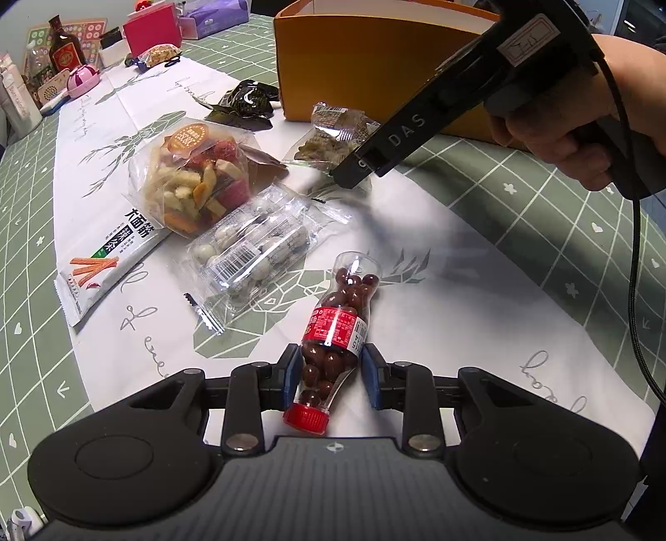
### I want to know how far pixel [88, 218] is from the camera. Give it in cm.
That's 22.9 centimetres.

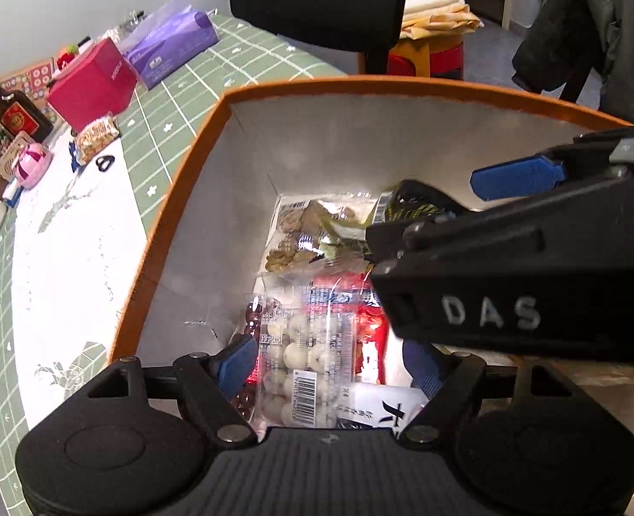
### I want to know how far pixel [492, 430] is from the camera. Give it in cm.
That's 5.4 centimetres.

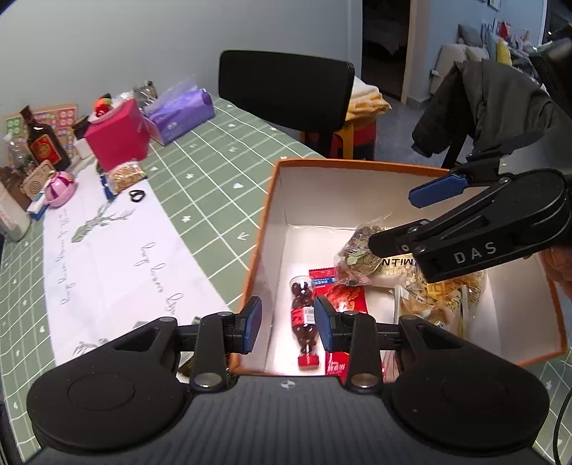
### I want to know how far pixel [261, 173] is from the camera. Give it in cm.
That's 43.5 centimetres.

